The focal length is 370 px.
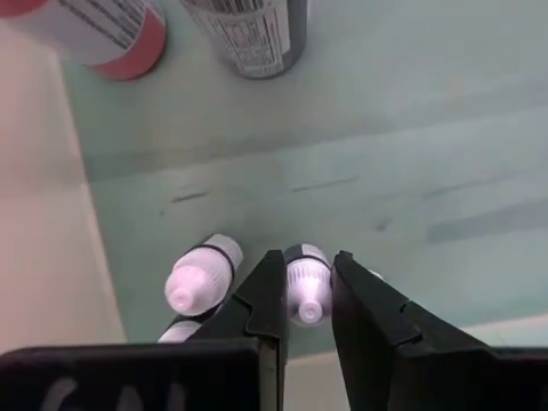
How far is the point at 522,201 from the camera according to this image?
133 mm

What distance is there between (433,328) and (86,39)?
10.7cm

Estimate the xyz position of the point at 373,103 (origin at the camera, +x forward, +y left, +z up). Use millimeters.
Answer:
(133, -36, 37)

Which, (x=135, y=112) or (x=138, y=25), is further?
(x=135, y=112)

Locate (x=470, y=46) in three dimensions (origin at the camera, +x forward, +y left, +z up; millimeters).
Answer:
(129, -70, 57)

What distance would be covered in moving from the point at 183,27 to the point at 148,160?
0.050m

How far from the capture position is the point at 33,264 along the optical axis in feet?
0.481

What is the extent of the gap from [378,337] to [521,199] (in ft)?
0.332

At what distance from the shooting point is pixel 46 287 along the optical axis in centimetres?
14.7

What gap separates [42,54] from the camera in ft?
0.455

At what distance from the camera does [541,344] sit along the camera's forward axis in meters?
0.137

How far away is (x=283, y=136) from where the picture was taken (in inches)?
5.34

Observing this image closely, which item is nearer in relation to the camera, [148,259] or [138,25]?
[138,25]

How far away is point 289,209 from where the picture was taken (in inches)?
5.45

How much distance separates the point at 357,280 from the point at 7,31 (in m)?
0.154

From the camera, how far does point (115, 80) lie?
136mm

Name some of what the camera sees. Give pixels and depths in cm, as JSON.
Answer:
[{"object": "tiny white-capped food coloring bottle", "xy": [307, 283], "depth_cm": 9.9}]
